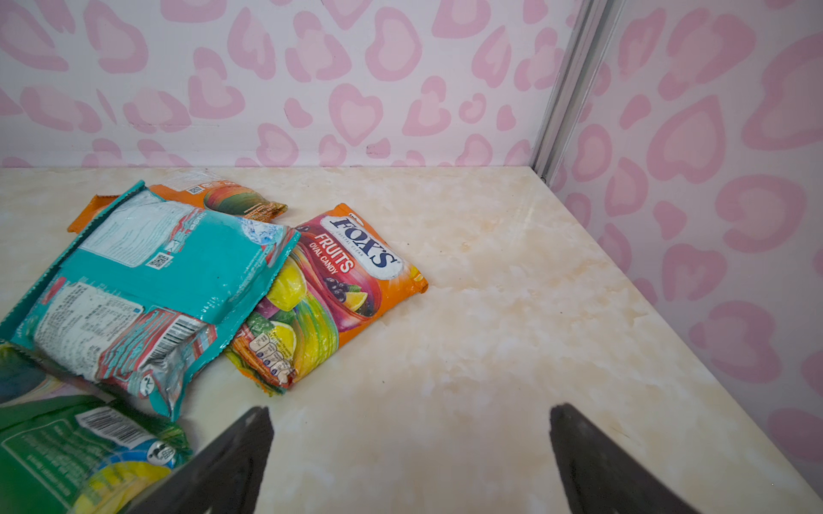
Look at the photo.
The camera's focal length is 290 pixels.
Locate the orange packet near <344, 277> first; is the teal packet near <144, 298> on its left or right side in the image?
left
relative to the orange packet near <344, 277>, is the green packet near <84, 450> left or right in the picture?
left
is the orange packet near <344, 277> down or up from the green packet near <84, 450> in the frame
up
